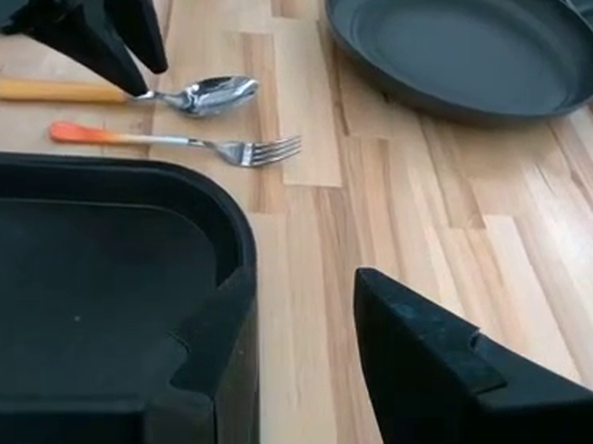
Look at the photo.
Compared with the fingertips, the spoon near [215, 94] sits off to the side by 2 inches left.
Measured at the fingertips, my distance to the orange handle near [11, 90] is 13 inches.
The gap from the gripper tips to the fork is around 10 inches.
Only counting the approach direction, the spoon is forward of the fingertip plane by 11 inches.
